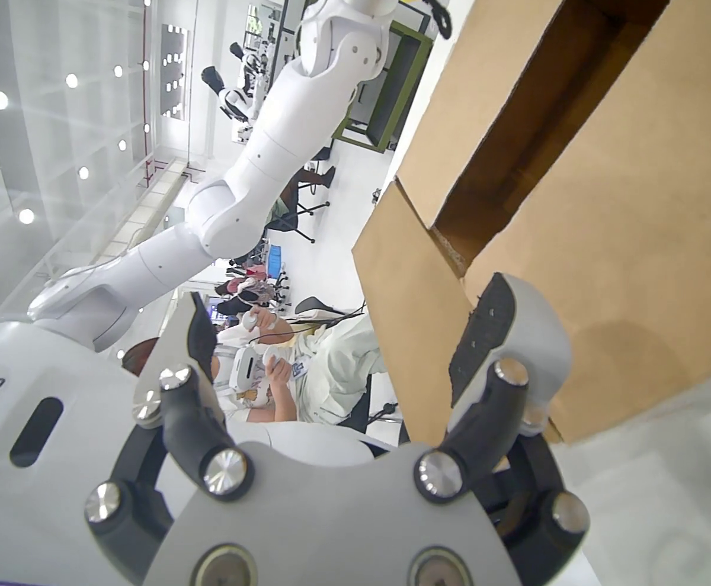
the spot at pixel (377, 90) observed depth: 174 centimeters.
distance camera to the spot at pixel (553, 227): 16 centimeters.
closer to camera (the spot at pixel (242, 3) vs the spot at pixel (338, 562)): The spot at pixel (338, 562).
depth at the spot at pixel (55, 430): 25 centimeters.
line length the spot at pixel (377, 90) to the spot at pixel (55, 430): 212 centimeters.
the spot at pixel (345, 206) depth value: 261 centimeters.
